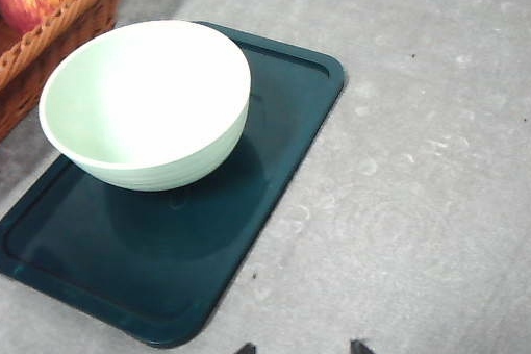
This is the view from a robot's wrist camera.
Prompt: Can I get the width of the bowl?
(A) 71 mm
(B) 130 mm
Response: (B) 130 mm

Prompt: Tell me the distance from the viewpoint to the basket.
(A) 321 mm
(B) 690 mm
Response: (A) 321 mm

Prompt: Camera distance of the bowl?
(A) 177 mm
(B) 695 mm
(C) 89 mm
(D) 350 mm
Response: (D) 350 mm

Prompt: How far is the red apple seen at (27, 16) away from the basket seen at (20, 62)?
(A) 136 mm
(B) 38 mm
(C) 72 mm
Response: (C) 72 mm

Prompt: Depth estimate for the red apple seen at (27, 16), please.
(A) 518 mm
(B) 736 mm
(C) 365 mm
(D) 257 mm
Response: (C) 365 mm

